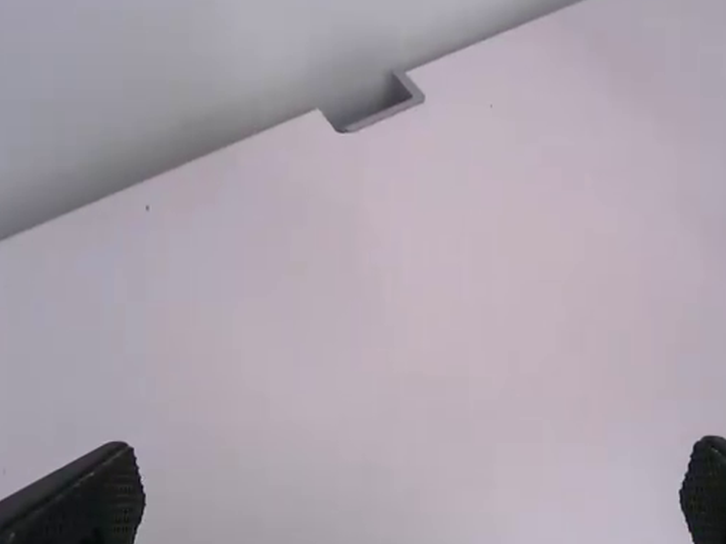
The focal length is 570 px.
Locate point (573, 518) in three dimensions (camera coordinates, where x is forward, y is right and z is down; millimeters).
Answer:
(242, 93, 109)

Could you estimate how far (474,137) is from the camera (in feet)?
1.167

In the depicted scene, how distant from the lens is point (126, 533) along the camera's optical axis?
94 millimetres

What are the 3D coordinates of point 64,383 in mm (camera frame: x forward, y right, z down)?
(290, -146, 55)

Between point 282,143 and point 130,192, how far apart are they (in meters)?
0.095

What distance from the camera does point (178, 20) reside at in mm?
311

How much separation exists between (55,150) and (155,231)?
73 mm

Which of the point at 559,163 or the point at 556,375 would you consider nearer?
the point at 556,375

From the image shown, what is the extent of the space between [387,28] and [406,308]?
20.3cm

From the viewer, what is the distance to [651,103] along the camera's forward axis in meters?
0.363

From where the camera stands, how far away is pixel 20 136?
12.57 inches

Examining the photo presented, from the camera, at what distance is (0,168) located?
1.074 feet

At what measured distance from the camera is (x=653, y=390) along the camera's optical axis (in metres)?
0.267

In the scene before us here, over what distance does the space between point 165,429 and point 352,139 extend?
0.201m

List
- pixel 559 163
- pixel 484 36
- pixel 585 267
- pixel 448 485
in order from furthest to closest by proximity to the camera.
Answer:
pixel 484 36 > pixel 559 163 > pixel 585 267 > pixel 448 485

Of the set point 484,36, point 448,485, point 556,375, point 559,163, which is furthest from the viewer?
point 484,36

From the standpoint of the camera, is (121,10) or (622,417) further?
(121,10)

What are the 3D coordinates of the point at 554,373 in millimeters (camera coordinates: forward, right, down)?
(275, 96, 51)

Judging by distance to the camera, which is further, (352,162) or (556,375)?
(352,162)

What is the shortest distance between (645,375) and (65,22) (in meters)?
0.337

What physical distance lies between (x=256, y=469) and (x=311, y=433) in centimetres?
2.9

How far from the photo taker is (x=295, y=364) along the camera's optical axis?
0.940 feet

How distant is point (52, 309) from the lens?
311 millimetres
